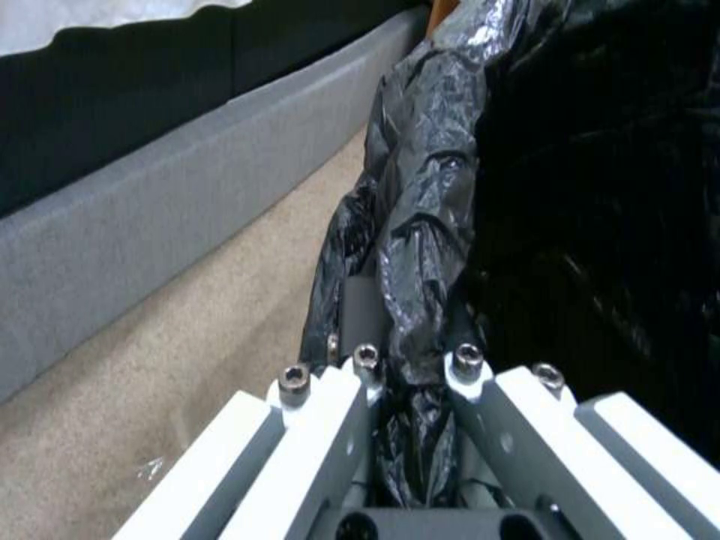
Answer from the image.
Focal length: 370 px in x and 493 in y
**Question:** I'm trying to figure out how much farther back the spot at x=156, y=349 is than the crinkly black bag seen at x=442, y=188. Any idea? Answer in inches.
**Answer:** Just about 15.6 inches.

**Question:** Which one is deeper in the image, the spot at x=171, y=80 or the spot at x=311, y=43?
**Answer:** That would be the spot at x=311, y=43.

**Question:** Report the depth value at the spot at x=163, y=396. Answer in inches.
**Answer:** It's about 19.1 inches away.

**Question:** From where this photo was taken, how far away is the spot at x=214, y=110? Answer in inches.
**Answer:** I'd estimate 21.7 inches.

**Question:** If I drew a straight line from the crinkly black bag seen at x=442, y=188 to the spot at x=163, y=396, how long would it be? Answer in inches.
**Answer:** About 19.2 inches.

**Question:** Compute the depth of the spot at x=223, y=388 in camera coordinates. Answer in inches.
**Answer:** I'd estimate 20.1 inches.

